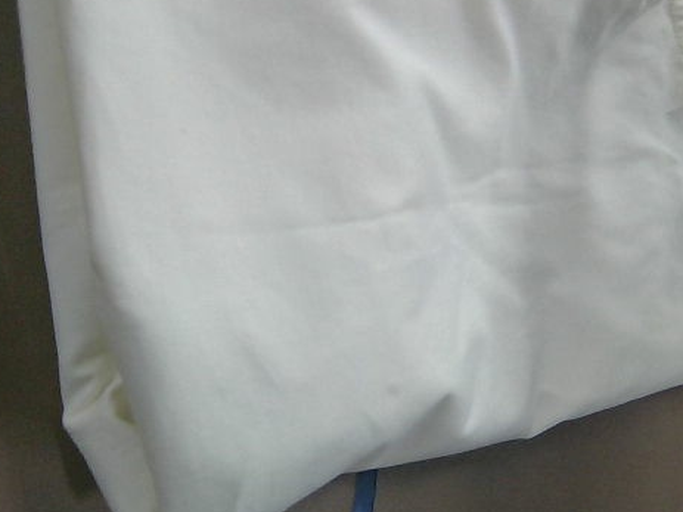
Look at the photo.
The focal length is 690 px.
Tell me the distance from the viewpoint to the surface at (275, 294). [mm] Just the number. 221
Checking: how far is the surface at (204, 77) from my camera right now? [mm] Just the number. 221
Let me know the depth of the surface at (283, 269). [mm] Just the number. 226
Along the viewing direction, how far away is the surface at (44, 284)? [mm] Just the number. 205
